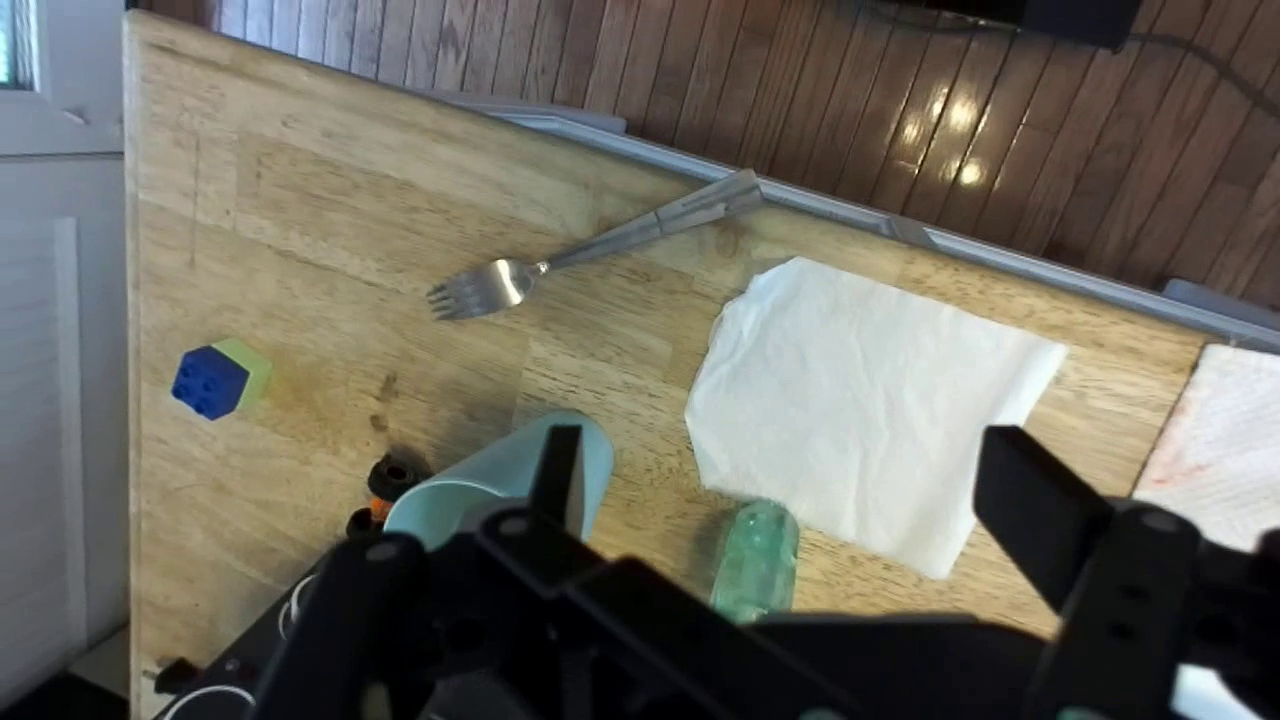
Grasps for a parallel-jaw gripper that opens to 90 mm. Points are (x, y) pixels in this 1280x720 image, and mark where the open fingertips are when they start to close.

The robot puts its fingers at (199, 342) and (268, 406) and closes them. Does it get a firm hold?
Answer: Yes

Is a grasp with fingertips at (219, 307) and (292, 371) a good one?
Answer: No

